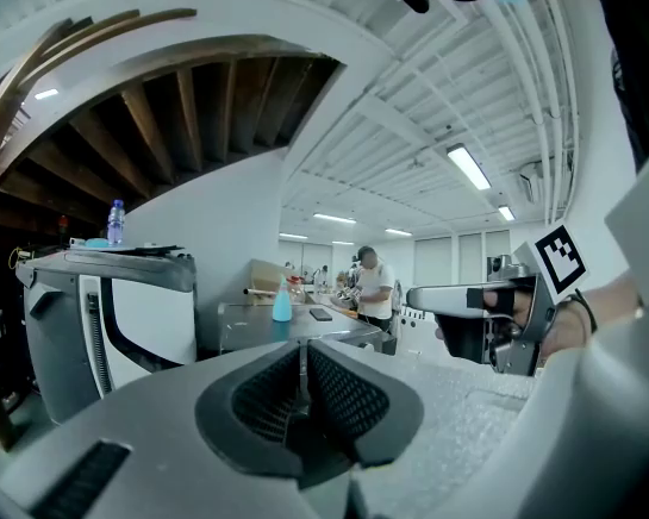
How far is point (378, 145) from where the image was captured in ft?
6.557

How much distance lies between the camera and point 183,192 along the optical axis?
137.8 cm

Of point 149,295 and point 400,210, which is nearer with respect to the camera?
point 149,295

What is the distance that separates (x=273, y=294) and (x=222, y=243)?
79.3 cm

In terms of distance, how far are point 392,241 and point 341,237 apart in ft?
5.899

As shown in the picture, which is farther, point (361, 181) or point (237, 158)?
point (361, 181)

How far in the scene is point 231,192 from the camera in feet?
5.430

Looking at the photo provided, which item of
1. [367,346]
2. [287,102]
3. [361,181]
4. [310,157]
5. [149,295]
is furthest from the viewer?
[361,181]

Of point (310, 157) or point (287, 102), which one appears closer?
point (287, 102)

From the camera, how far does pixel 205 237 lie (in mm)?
1532

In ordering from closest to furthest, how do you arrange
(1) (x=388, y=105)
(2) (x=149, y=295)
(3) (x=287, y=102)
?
(2) (x=149, y=295) → (3) (x=287, y=102) → (1) (x=388, y=105)

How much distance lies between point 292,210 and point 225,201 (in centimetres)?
292.6

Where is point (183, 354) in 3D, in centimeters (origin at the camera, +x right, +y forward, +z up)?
(-49.5, 49.8, -35.2)

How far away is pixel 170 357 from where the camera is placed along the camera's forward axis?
44.6cm

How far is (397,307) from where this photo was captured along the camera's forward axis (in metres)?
1.872

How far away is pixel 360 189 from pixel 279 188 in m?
1.788

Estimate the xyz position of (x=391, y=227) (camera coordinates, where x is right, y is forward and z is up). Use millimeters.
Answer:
(2062, 5367, 955)

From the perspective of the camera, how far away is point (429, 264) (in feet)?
17.992

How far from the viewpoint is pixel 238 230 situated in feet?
5.682

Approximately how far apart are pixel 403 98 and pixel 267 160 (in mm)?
1580

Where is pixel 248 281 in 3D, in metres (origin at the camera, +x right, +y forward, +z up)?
(-0.806, 1.803, -0.242)

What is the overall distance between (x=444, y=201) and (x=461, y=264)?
272.9 centimetres

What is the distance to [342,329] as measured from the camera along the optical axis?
704 mm
